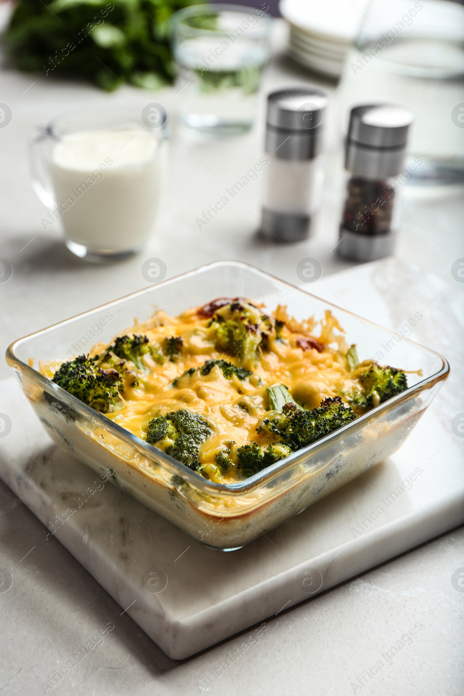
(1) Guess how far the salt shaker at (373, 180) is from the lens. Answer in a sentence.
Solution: I'd estimate 72 centimeters.
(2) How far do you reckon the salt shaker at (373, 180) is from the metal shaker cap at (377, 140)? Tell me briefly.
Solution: Roughly 3 centimeters.
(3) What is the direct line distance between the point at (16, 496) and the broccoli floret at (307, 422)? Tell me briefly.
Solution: 15 centimeters
